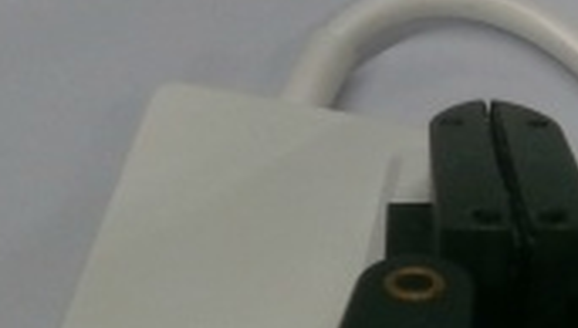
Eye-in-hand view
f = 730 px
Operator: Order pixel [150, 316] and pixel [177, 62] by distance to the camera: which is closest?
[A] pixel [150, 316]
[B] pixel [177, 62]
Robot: A
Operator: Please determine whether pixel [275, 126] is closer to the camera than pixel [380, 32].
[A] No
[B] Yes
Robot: B
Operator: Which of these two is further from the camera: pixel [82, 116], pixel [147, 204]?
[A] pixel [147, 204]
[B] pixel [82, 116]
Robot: B
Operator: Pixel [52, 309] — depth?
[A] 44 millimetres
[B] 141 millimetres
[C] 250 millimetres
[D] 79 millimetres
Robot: B
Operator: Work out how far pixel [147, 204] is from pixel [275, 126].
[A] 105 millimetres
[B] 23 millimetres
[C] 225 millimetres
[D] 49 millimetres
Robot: B
